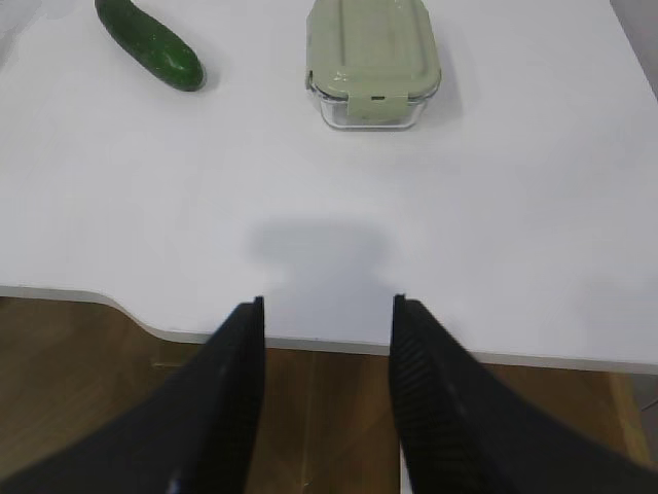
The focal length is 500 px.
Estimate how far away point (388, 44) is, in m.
0.410
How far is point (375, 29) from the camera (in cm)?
42.2
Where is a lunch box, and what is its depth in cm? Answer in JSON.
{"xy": [371, 61], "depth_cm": 40.0}
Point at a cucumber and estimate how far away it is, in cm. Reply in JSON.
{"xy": [148, 43], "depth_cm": 43.9}
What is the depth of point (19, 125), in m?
0.430
